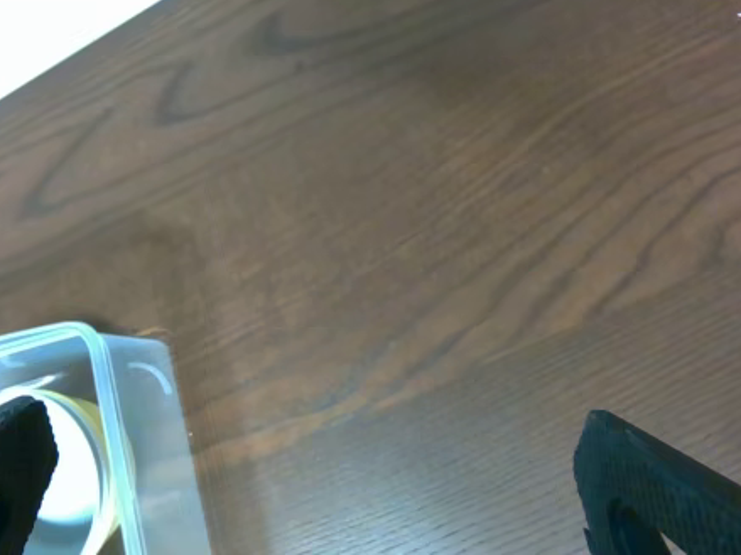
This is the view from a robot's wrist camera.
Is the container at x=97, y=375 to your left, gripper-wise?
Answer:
yes
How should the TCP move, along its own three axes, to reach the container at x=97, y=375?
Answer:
0.111m to the left; 0.108m down; 0.161m forward
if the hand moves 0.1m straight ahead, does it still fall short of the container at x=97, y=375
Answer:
yes
